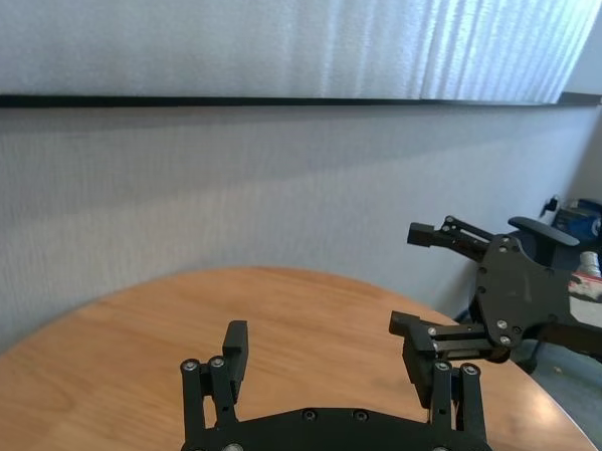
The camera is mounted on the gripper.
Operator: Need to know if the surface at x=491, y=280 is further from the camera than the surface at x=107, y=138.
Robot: Nope.
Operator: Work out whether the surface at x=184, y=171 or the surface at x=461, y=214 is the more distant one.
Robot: surface at x=461, y=214
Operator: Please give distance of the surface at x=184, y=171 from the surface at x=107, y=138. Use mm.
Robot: 108
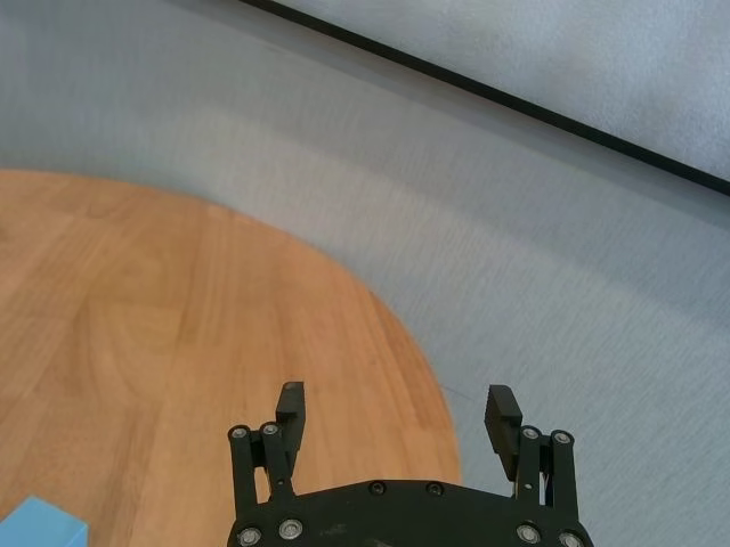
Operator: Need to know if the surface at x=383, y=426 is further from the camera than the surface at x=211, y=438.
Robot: Yep.
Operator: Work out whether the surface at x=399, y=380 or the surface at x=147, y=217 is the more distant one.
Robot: surface at x=147, y=217
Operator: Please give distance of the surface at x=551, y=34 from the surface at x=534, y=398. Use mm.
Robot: 422
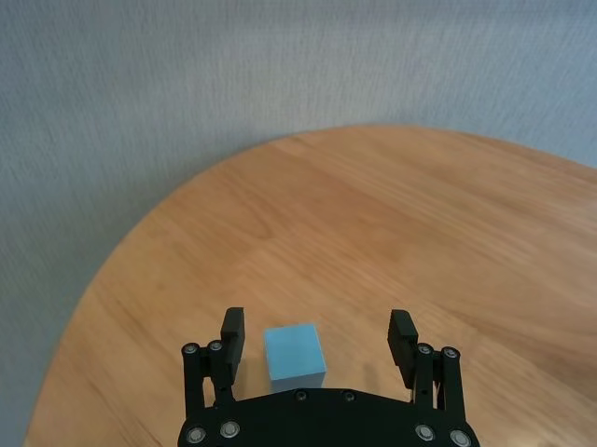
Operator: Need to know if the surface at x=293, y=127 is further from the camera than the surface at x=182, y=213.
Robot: Yep.
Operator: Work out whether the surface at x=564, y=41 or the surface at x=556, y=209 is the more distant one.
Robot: surface at x=564, y=41
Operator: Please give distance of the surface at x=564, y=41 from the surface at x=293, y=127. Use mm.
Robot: 402
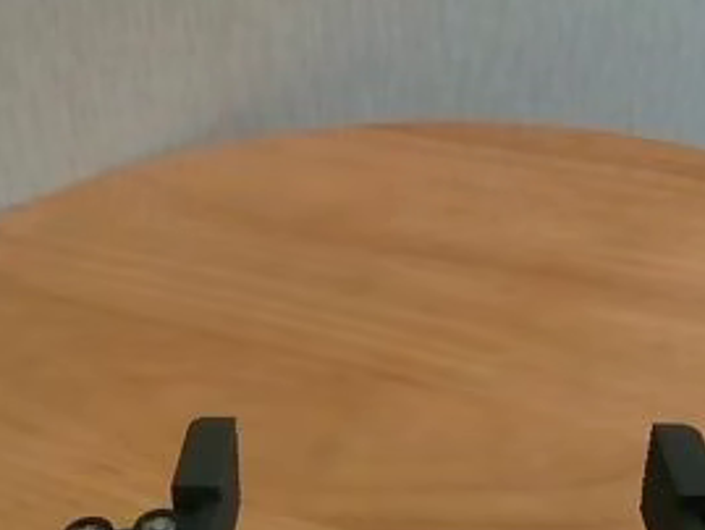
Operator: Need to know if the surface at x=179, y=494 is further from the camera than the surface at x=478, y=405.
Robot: Nope.
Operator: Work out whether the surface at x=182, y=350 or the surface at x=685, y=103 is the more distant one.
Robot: surface at x=685, y=103
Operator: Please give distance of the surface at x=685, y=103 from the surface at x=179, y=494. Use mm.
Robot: 821
